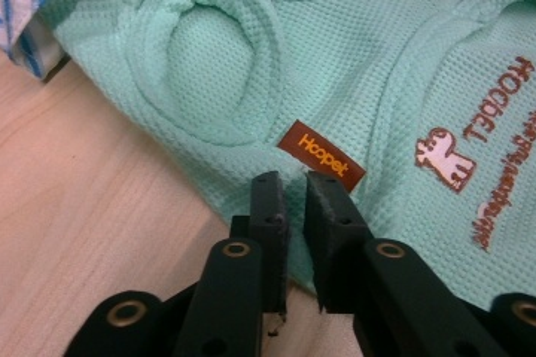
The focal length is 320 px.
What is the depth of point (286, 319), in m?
0.10
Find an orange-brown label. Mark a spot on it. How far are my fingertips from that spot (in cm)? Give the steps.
Where the fingertips would meet: pixel (292, 200), depth ≈ 11.4 cm
Orange-brown label: pixel (322, 156), depth ≈ 9.6 cm
Forward = object depth − fingertip depth = 9.6 − 11.4 = -1.8 cm
Right of the fingertips ≈ 0.7 cm
Down from the fingertips ≈ -1.4 cm
Total distance = √(forward² + right² + down²) = √((-1.8)² + 0.7² + (-1.4)²) = 2.4 cm
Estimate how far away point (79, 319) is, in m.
0.10
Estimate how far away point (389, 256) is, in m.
0.07
